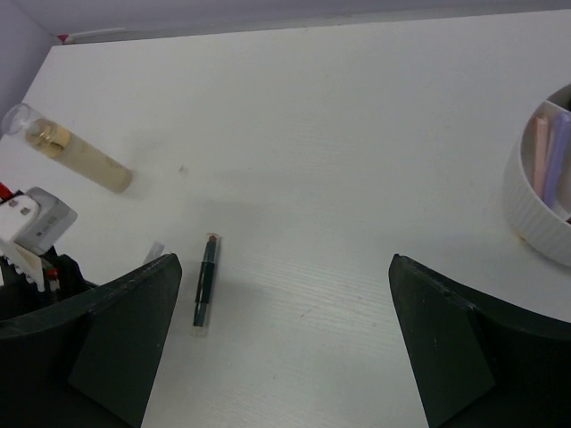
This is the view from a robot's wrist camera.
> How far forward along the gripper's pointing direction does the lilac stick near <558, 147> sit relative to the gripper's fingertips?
Estimated 13.5 centimeters.
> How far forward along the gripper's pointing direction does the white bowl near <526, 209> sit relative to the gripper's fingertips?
Estimated 10.1 centimeters.
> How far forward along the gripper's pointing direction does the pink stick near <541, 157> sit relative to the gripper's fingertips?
Estimated 13.5 centimeters.
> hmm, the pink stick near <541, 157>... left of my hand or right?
For the pink stick near <541, 157>, it's right.
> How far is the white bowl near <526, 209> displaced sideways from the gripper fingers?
Maybe 19.2 centimeters to the right.
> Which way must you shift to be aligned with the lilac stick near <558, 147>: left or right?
I'd say right.
